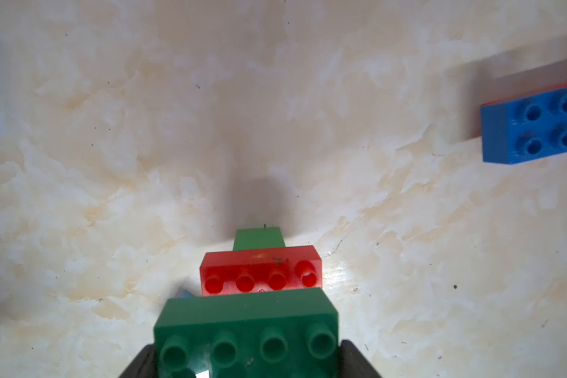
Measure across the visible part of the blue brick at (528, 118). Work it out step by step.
Actual span ≈ 3.0 cm
Edge pixels: (524, 98), (538, 157)
Span in the image = √((538 - 524)² + (157 - 98)²) = 61 px
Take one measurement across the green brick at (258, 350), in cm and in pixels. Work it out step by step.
Actual span ≈ 5.6 cm
Edge pixels: (158, 359), (337, 343)
Span in the image = √((337 - 158)² + (359 - 343)²) = 180 px
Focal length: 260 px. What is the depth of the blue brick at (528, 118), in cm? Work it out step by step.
Depth = focal length · actual span / span in the image = 260 · 3.0 / 61 = 12.8 cm
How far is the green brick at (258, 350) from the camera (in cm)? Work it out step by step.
Depth = focal length · actual span / span in the image = 260 · 5.6 / 180 = 8.1 cm
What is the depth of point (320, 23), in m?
0.164
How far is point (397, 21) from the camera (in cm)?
16.4
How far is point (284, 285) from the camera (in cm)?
12.9
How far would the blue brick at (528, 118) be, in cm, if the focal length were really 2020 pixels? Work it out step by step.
Depth = focal length · actual span / span in the image = 2020 · 3.0 / 61 = 99.3 cm
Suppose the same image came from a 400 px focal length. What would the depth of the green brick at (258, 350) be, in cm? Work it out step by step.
Depth = focal length · actual span / span in the image = 400 · 5.6 / 180 = 12.4 cm
